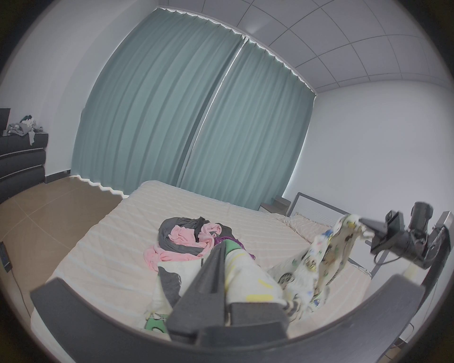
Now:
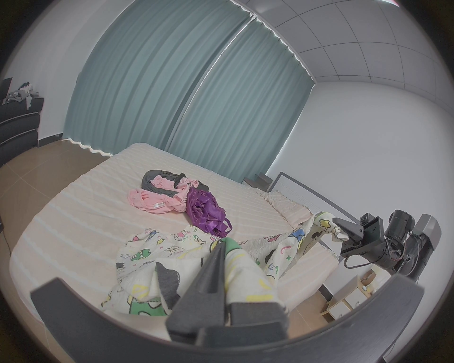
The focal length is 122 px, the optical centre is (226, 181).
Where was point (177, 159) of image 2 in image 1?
[191, 196]
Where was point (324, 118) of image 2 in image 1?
[333, 129]
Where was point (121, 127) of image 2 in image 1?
[130, 164]
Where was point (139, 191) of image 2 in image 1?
[158, 252]
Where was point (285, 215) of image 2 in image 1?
[312, 240]
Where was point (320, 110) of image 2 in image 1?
[327, 121]
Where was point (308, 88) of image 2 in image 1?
[311, 100]
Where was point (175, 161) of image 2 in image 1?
[189, 198]
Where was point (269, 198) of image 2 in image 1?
[291, 223]
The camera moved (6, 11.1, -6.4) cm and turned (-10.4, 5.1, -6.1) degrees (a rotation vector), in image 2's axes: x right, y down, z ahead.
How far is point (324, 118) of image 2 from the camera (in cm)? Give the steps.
In image 1: (333, 129)
Lens distortion: too large to triangulate
Depth ≈ 146.7 cm
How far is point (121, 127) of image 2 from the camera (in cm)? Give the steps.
In image 1: (130, 164)
Lens distortion: too large to triangulate
Depth ≈ 112.8 cm
